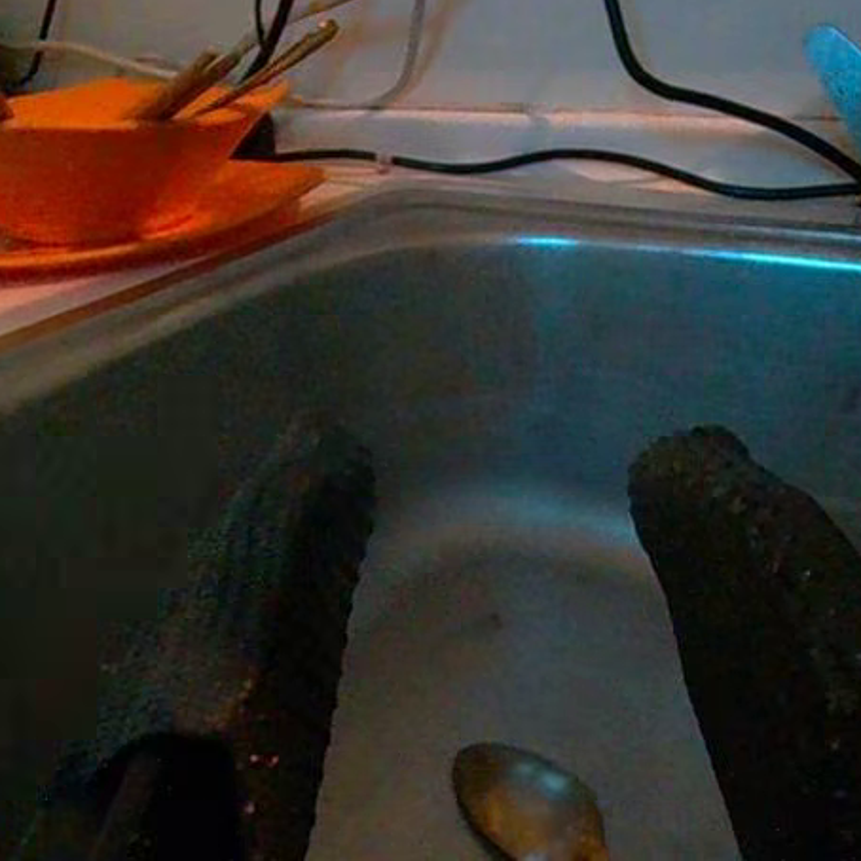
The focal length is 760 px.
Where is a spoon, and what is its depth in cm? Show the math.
Location: (526, 805)
Opposite edges: (456, 801), (596, 801)
Size in pixels = 596 − 456 = 140 px
Actual size ≈ 5.3 cm
Distance from the camera = focal length × actual size ÷ size in pixels = 760 × 5.3 ÷ 140 = 28.8 cm
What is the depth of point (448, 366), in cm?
37.1
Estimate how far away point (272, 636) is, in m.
0.065
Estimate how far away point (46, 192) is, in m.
0.320
